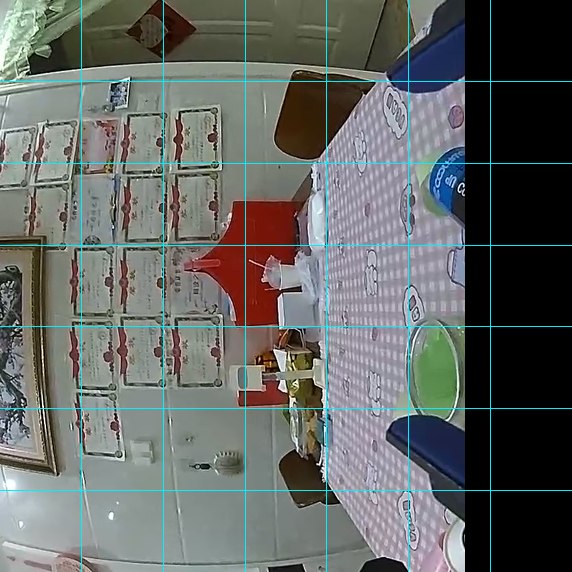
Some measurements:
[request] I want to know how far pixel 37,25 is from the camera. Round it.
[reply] 148 centimetres
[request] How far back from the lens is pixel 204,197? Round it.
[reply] 152 centimetres
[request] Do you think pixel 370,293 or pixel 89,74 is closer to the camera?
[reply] pixel 370,293
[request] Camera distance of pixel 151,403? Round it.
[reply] 149 centimetres
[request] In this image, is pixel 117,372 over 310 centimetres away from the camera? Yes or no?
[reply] no
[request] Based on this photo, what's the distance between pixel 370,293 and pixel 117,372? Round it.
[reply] 111 centimetres
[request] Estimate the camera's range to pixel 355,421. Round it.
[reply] 74 centimetres
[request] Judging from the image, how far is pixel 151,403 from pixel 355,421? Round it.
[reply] 94 centimetres
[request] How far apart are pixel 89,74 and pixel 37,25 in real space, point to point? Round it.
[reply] 44 centimetres
